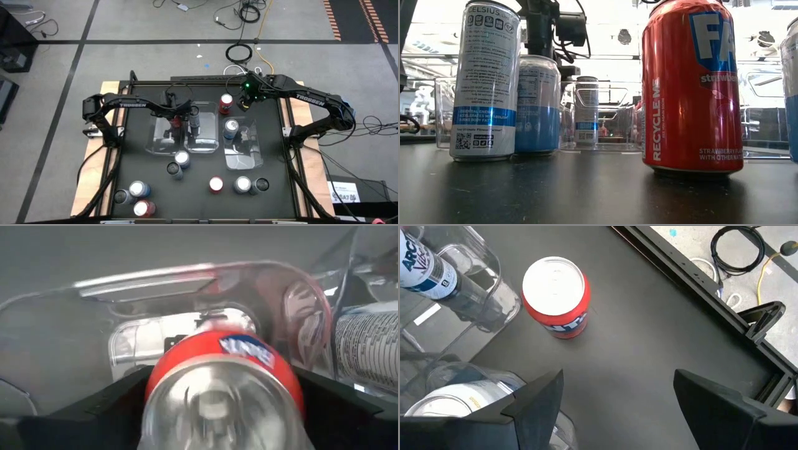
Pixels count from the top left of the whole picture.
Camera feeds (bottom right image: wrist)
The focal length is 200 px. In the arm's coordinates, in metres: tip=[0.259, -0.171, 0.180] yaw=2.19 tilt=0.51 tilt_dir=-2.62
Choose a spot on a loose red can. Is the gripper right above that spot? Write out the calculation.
Loose red can: pixel (556, 296)
Spot straight below the gripper: (600, 371)
Offset right in the picture ≈ -0.046 m
Offset up in the picture ≈ 0.066 m
Picture right, in the arm's axes = (cos(yaw), sin(yaw)) = (cos(2.19), sin(2.19)) = (-0.580, 0.814)
Picture up, in the arm's axes = (-sin(yaw), cos(yaw)) = (-0.814, -0.580)
Move = offset right × picture right + offset up × picture up = -0.046 × (-0.580, 0.814) + 0.066 × (-0.814, -0.580) = (-0.027, -0.076) m
New position = tip + move = (0.259, -0.171) + (-0.027, -0.076) = (0.232, -0.247) m
Length of the move = √((-0.027)² + (-0.076)²) = 0.081 m
Lined up (within 0.02 m)? 0.081 ≥ 0.02, so no
